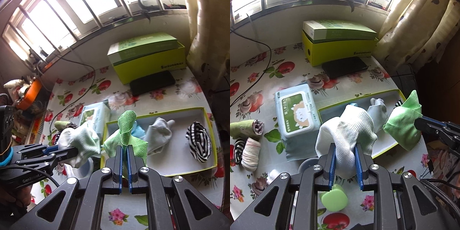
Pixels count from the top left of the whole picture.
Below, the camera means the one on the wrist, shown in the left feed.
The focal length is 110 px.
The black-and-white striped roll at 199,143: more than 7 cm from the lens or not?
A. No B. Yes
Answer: B.
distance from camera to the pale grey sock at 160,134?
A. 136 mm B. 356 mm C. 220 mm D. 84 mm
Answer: C.
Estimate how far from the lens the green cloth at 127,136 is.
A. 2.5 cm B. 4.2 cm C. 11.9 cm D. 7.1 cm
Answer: C.
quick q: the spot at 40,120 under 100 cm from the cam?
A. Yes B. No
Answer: A.
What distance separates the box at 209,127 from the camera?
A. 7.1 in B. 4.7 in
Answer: A.
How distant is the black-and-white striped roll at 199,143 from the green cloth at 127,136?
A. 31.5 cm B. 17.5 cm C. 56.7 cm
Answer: B.
